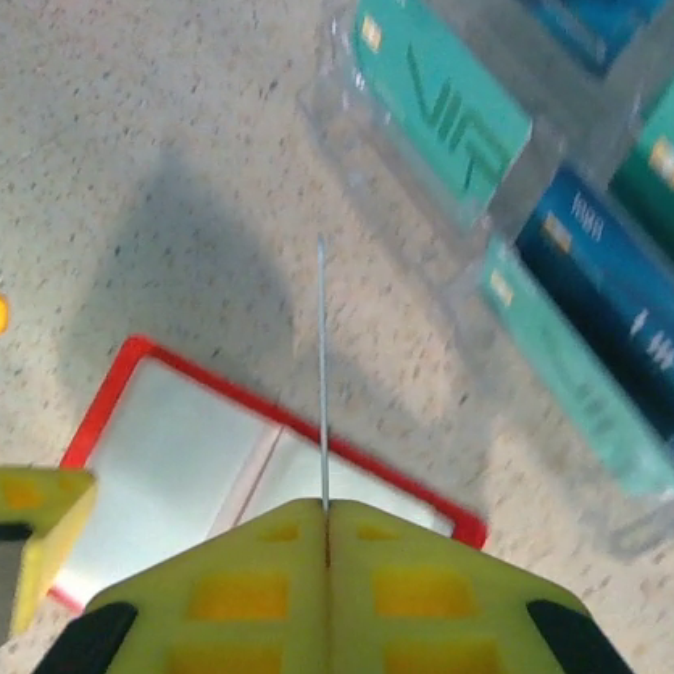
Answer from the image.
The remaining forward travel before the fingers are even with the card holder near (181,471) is 12 cm.
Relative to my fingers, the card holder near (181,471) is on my left.
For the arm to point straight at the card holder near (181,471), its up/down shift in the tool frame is 9 cm down.
